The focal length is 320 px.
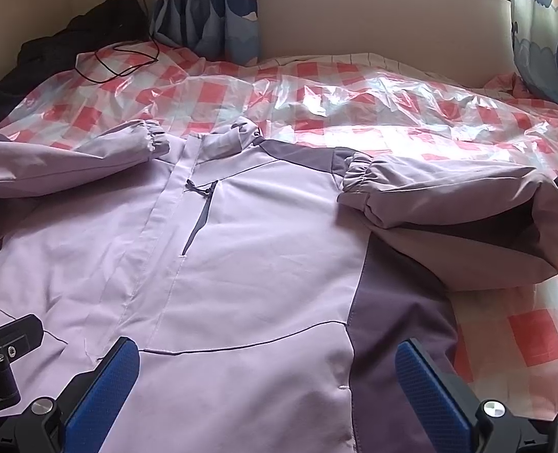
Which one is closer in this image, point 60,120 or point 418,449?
point 418,449

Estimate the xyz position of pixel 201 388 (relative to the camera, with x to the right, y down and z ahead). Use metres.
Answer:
(-0.052, 0.109, 0.188)

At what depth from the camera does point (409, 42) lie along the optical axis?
32.87 inches

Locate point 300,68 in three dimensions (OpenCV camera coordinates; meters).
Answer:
(0.062, -0.429, 0.775)

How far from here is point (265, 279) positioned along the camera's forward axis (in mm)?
257

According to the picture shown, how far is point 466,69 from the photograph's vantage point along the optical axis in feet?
2.806

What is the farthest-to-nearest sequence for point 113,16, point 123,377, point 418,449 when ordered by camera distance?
point 113,16, point 418,449, point 123,377

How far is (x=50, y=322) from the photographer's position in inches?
8.81

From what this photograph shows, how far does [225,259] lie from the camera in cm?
27.3

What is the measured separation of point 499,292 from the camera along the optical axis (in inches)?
9.61

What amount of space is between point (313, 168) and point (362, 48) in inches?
29.03

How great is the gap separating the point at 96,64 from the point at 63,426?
0.824 m

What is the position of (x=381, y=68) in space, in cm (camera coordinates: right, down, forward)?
(28.2, -43.4, 75.3)

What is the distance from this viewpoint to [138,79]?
645mm

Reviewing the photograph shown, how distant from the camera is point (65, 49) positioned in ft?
1.867

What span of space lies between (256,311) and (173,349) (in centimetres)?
7.1

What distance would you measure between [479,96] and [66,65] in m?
1.043

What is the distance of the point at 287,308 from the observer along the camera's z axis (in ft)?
0.773

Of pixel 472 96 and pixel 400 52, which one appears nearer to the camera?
pixel 472 96

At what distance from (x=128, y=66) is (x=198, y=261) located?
0.643 m

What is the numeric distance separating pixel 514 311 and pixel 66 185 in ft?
1.733

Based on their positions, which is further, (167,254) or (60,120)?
(60,120)

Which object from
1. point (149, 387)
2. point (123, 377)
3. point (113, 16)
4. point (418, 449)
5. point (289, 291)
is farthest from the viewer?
point (113, 16)
